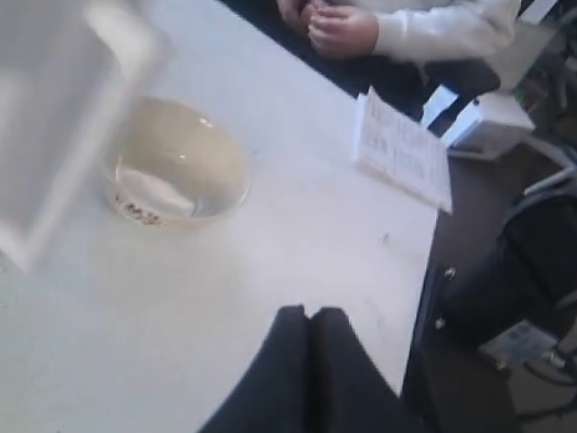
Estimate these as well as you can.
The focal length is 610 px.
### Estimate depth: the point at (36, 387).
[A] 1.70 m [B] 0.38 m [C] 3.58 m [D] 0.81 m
[B]

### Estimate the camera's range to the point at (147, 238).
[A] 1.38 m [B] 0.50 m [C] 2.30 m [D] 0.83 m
[B]

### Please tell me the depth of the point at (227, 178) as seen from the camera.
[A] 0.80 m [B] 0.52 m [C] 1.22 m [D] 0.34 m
[B]

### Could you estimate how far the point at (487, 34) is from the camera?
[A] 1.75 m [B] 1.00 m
[B]

